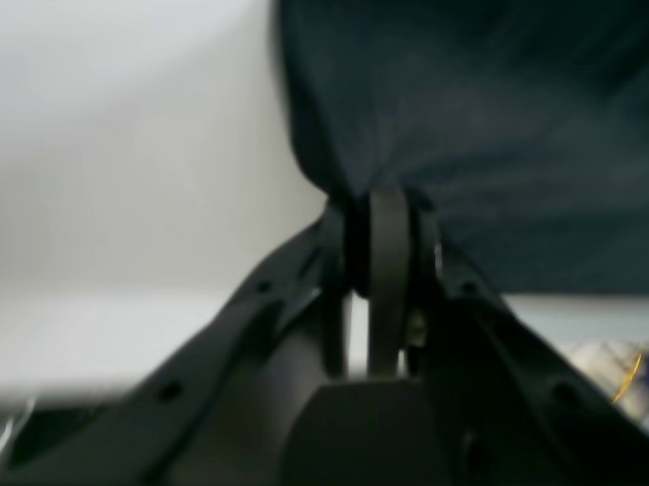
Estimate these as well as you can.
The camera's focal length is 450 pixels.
Pixel [38, 270] sits deeper in the scene than pixel [265, 317], by 14 centimeters.
Along the camera's viewing axis, pixel [82, 216] is 21 centimeters out.
The segment joining pixel [82, 216] and pixel [348, 2] has a length of 15 centimeters.
From where the picture was taken, pixel [175, 43] is about 20 centimeters away.
The camera sees pixel [211, 111] at a depth of 21 centimeters.
Along the depth axis, pixel [47, 273] lies beyond pixel [348, 2] by 3 centimeters.
